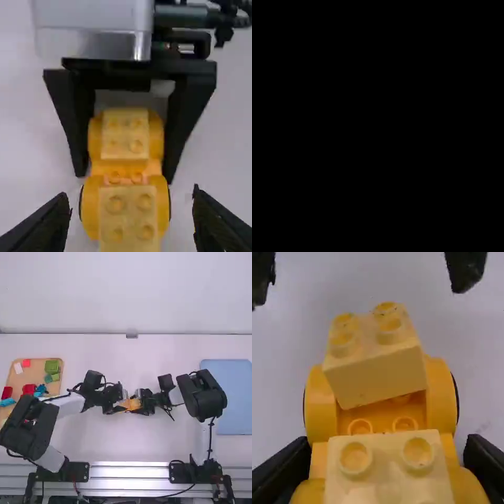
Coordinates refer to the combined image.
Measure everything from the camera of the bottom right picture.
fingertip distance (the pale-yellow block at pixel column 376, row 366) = 3.9 centimetres
